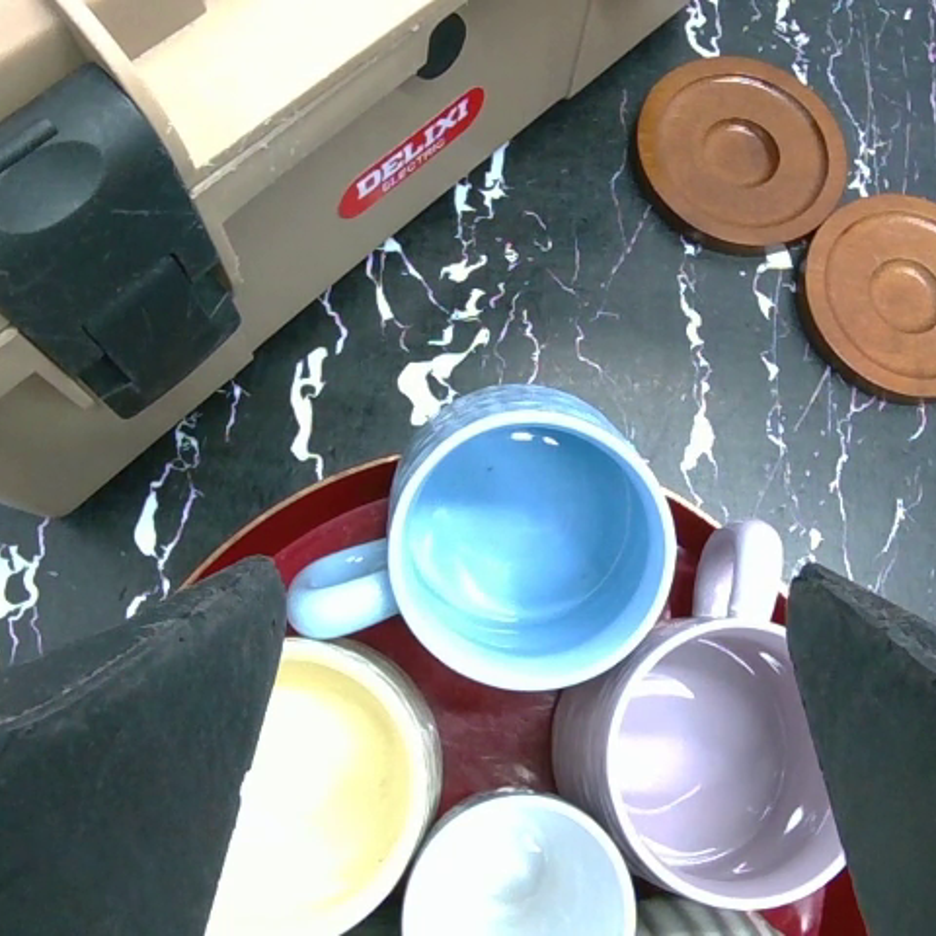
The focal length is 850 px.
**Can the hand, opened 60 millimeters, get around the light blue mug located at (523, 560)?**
no

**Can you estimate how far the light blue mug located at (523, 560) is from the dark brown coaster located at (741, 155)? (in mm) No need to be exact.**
242 millimeters

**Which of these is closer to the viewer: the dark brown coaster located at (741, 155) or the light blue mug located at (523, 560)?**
the light blue mug

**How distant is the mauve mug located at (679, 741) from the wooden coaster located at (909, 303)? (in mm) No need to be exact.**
243 millimeters

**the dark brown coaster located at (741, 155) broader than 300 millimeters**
no

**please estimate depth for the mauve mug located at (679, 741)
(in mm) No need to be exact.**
336 millimeters

